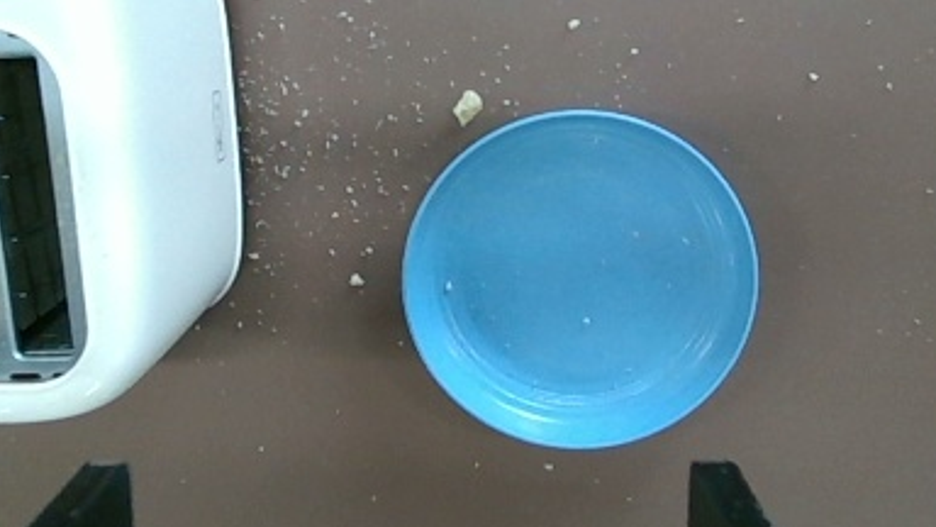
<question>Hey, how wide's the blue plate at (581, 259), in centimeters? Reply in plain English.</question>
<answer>In reality, the blue plate at (581, 259) is 19.7 cm wide.</answer>
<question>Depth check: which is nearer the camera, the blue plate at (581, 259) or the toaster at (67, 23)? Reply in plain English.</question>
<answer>Of the blue plate at (581, 259) and the toaster at (67, 23), the one in front from the camera's view is the toaster.</answer>
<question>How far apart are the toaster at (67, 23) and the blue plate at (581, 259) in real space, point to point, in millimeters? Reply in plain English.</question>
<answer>Between the toaster at (67, 23) and the blue plate at (581, 259), the distance is 304 mm.</answer>
